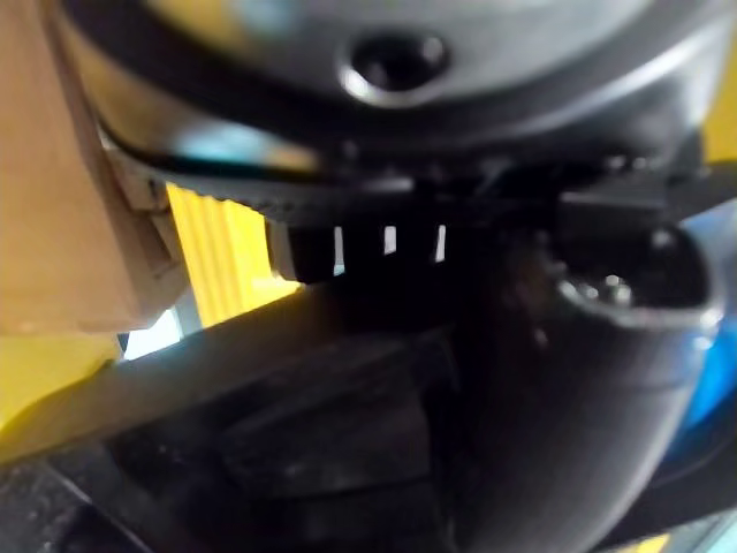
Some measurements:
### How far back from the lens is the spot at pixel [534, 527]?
Its depth is about 62 mm.

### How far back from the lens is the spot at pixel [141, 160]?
Its depth is about 56 mm.

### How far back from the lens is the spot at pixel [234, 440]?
Its depth is about 87 mm.

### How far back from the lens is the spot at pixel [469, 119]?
Its depth is about 45 mm.

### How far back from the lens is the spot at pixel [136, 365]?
Its depth is about 91 mm.

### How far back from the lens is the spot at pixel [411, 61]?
Its depth is about 43 mm.

